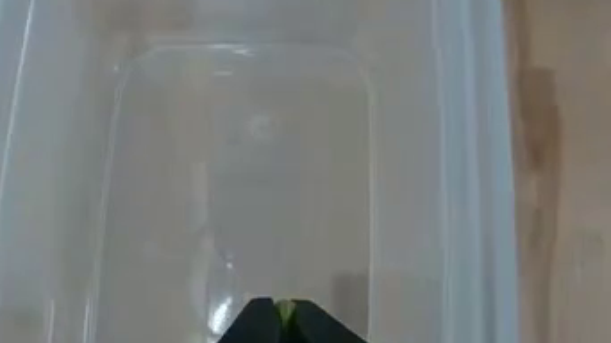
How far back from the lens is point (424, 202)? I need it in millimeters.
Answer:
Approx. 172 millimeters.
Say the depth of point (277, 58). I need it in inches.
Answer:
Approx. 7.2 inches.
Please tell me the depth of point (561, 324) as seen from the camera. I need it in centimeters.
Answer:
Approx. 16.3 centimeters.
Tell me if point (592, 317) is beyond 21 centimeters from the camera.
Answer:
No.
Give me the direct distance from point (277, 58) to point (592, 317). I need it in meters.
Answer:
Approx. 0.115 meters.
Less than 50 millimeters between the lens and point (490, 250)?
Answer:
No.
